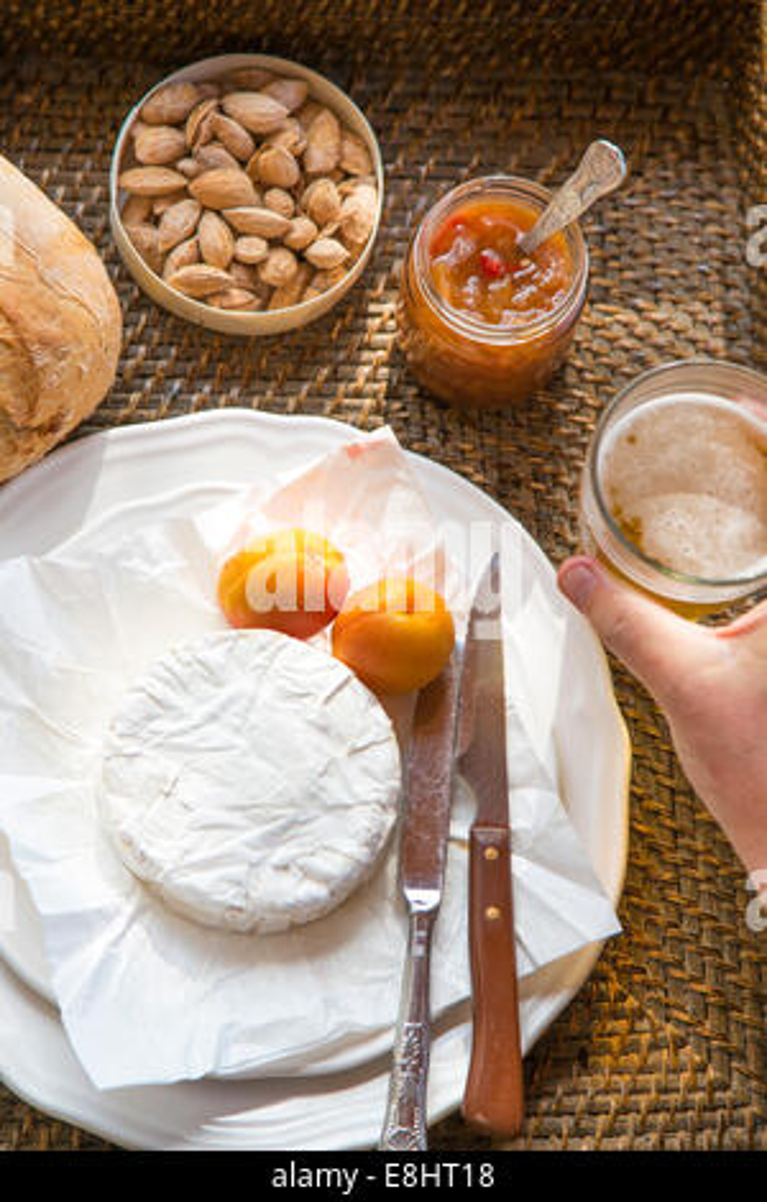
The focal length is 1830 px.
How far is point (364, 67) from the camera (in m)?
0.774
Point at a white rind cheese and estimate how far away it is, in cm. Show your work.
Location: (251, 781)
Edge pixels: (170, 653), (331, 909)
Span in pixels = sqrt((331 - 170)**2 + (909 - 653)**2) = 302 px
Actual span ~ 10.7 cm
Distance from the camera = focal length * actual span / span in pixels = 1830 * 10.7 / 302 = 64.8 cm
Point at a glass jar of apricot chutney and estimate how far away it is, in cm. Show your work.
Location: (489, 295)
Edge pixels: (471, 405), (507, 177)
Span in pixels = sqrt((507 - 471)**2 + (405 - 177)**2) = 231 px
Actual span ~ 8.8 cm
Distance from the camera = focal length * actual span / span in pixels = 1830 * 8.8 / 231 = 69.7 cm
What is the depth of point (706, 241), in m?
0.771
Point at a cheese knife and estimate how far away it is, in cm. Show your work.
Location: (489, 870)
Edge pixels: (494, 553), (494, 1131)
Span in pixels = 1131 - 553 = 578 px
Actual span ~ 20.6 cm
Distance from the camera = focal length * actual span / span in pixels = 1830 * 20.6 / 578 = 65.2 cm
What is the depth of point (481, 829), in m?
0.664
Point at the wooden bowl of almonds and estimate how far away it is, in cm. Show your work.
Location: (246, 193)
Edge pixels: (226, 54), (267, 333)
Span in pixels = sqrt((267 - 226)**2 + (333 - 54)**2) = 282 px
Actual span ~ 11.2 cm
Distance from the camera = focal length * actual span / span in pixels = 1830 * 11.2 / 282 = 72.7 cm
